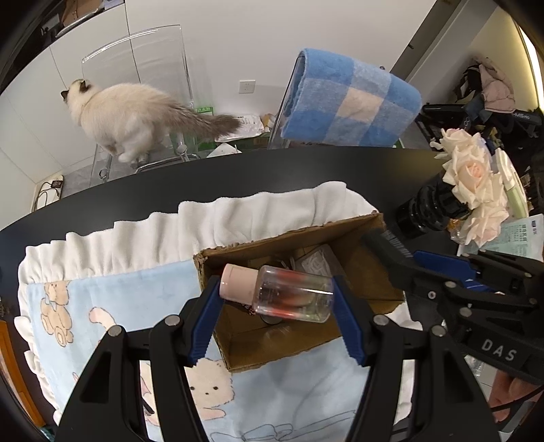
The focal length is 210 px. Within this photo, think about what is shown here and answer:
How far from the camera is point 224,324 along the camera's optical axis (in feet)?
0.620

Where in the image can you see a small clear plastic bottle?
[292,298]

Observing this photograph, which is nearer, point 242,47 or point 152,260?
point 152,260

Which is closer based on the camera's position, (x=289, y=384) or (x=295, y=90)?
(x=289, y=384)

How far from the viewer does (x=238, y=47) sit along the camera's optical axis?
634mm

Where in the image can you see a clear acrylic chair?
(159, 61)

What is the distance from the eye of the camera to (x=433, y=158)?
0.469 metres

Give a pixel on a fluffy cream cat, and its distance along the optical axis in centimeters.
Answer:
(125, 116), 38.9 centimeters

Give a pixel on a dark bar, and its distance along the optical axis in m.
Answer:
(384, 247), 0.128 m

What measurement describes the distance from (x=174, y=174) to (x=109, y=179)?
517 millimetres

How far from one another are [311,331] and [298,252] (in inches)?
4.42

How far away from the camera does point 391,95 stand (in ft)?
1.373

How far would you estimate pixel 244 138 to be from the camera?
98.3 cm

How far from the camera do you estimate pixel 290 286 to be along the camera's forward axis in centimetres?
9.5

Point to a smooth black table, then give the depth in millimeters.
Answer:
(272, 173), 333 millimeters

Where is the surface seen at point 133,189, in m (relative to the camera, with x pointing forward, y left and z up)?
(0.280, 0.235, 0.058)

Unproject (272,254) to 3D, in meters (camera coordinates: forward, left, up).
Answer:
(0.254, 0.006, -0.036)

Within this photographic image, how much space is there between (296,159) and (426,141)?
2.212m

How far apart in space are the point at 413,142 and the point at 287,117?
181.9 cm

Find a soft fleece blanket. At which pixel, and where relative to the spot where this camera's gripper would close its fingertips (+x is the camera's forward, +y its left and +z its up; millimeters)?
[112, 303], offset (84, 237, -78)

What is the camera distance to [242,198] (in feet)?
0.995

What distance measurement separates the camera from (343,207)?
0.321 m

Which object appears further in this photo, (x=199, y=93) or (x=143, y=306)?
(x=199, y=93)
